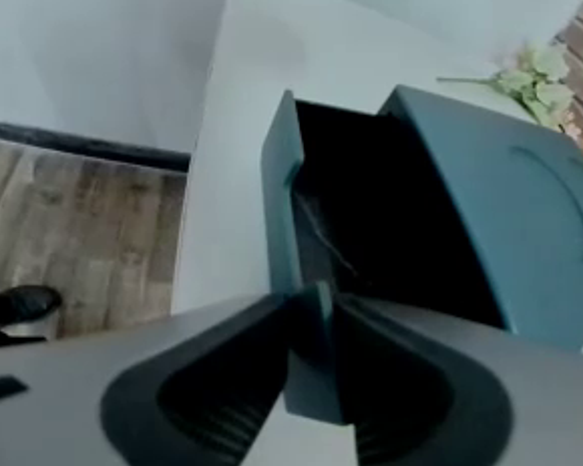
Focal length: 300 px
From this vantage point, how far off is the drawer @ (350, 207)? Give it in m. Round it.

0.17 meters

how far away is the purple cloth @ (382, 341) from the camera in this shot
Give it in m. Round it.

no purple cloth in view

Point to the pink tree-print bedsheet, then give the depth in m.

not in this picture

